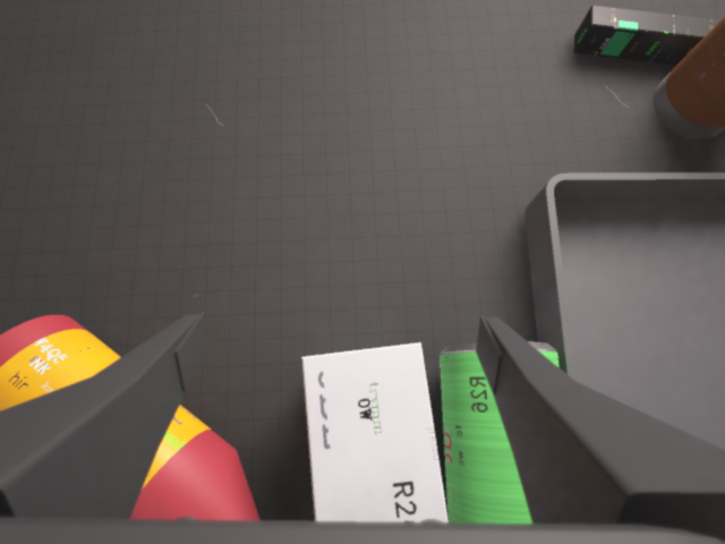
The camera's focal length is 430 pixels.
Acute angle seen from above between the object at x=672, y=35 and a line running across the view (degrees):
9°
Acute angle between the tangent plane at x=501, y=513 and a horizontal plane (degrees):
23°
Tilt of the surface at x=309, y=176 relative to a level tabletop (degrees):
0°
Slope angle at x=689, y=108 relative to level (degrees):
90°
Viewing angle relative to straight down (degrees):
15°
